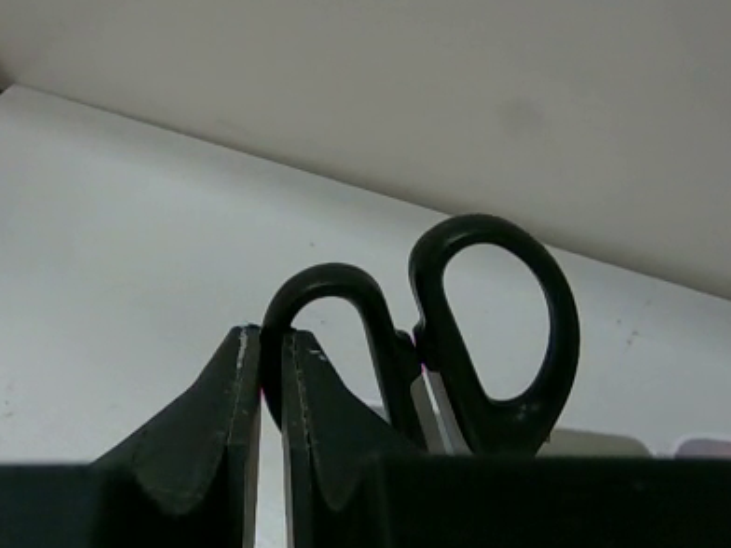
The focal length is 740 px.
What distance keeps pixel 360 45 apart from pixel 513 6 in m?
0.097

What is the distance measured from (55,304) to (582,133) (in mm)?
335

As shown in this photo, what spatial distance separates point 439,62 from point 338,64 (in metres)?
0.068

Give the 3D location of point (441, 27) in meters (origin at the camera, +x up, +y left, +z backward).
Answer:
(0.127, -0.038, -0.379)

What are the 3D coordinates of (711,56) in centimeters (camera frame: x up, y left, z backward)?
(9.2, -14.4, -32.4)

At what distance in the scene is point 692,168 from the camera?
371mm

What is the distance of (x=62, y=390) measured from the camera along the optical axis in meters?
0.416

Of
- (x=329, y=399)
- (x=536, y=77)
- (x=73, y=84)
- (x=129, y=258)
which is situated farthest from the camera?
(x=73, y=84)

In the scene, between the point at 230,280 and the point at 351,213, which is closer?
the point at 230,280

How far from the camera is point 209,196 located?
0.518 m

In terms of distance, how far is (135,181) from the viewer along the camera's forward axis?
539 mm

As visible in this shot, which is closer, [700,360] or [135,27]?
[700,360]

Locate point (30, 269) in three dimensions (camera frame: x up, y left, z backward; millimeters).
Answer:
(3, 232, -486)

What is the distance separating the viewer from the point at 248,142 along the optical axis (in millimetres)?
538

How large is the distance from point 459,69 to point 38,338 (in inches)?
11.84

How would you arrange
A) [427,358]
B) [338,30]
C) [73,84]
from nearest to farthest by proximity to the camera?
[427,358]
[338,30]
[73,84]

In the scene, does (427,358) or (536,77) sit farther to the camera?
(536,77)

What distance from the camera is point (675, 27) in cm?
32.2

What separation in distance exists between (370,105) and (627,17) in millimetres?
161

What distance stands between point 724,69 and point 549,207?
0.425 feet

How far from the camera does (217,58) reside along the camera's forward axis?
19.06 inches

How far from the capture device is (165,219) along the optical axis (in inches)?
19.91

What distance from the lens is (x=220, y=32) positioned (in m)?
0.464
